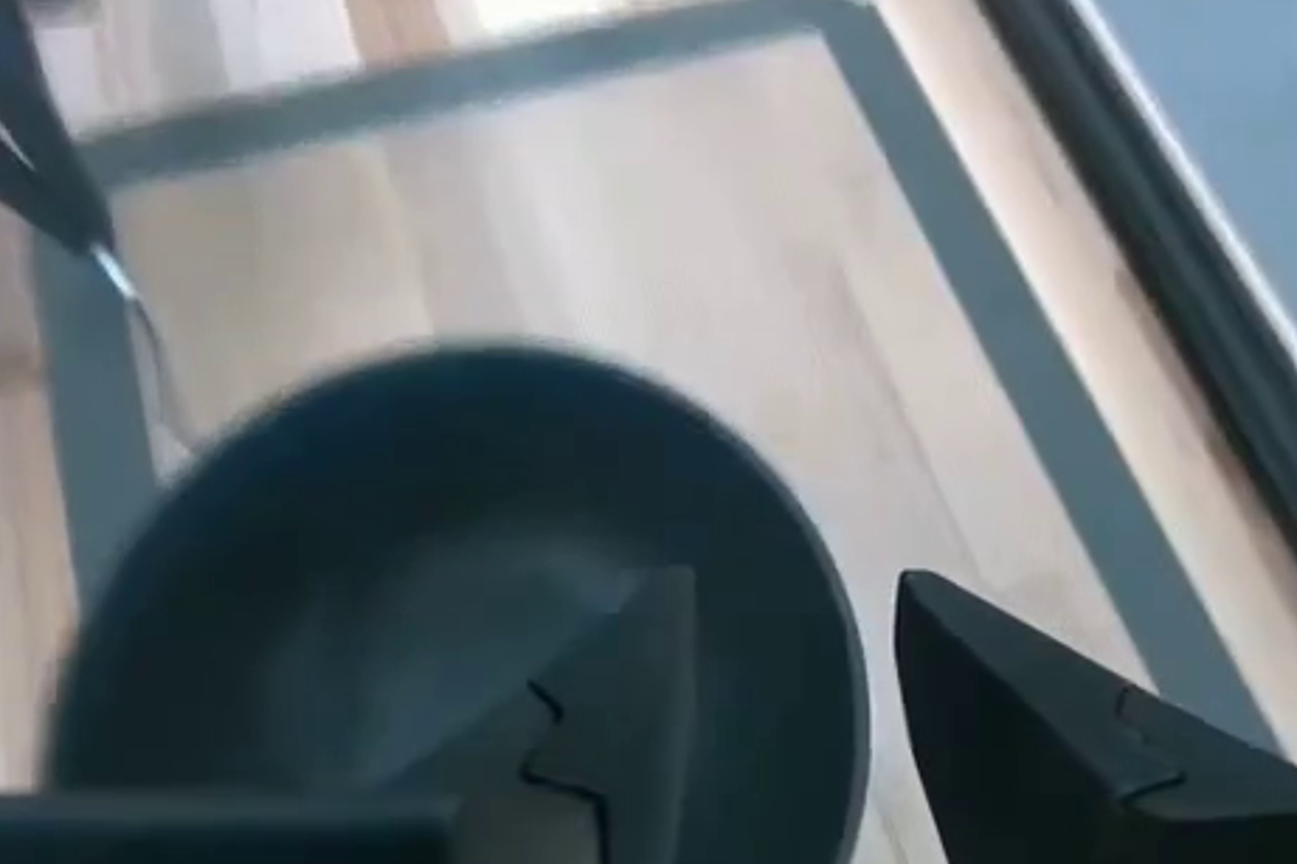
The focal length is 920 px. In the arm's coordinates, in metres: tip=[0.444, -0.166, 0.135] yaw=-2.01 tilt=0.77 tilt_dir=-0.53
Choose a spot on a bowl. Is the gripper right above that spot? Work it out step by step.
Bowl: at (443, 586)
Spot straight below the gripper: (703, 735)
Offset right in the picture ~ -0.065 m
Offset up in the picture ~ 0.030 m
Picture right, in the arm's axes = (cos(yaw), sin(yaw)) = (cos(-2.01), sin(-2.01)) = (-0.425, -0.905)
Picture up, in the arm's axes = (-sin(yaw), cos(yaw)) = (0.905, -0.425)
Move = offset right * picture right + offset up * picture up = -0.065 * (-0.425, -0.905) + 0.030 * (0.905, -0.425) = (0.055, 0.046) m
Goal = tip + move = (0.444, -0.166) + (0.055, 0.046) = (0.499, -0.120) m
Distance to move = sqrt(0.055**2 + 0.046**2) = 0.072 m
Lined up (within 0.02 m)? 0.072 >= 0.02, so no
